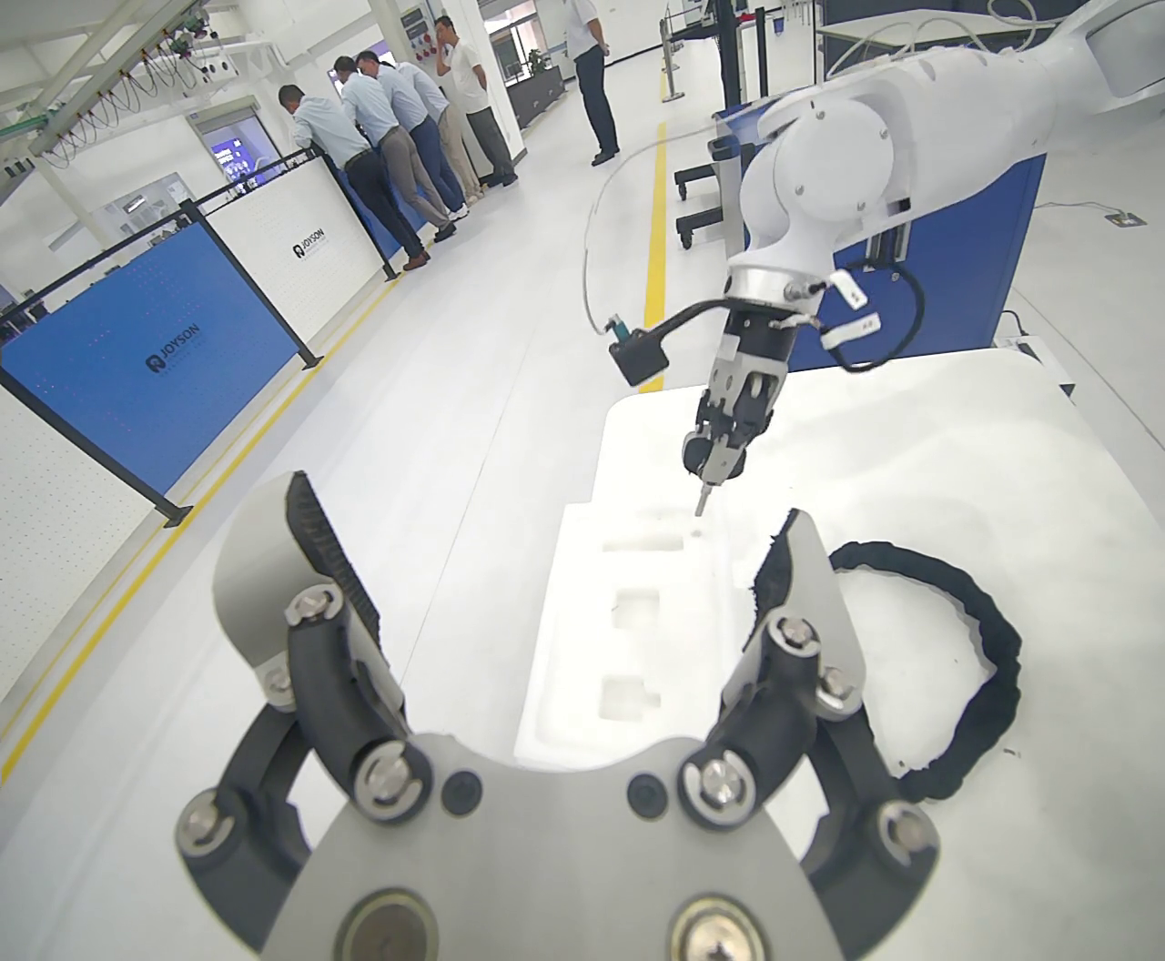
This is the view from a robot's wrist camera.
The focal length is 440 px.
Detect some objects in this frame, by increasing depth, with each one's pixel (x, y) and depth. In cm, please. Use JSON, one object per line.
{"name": "black fabric ring", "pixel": [990, 713], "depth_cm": 31.2}
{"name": "blue barrier panel", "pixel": [964, 255], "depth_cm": 95.8}
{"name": "blue barrier panel", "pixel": [151, 362], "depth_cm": 226.6}
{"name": "white barrier panel", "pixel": [298, 235], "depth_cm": 312.5}
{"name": "blue barrier panel", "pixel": [388, 246], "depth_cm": 394.8}

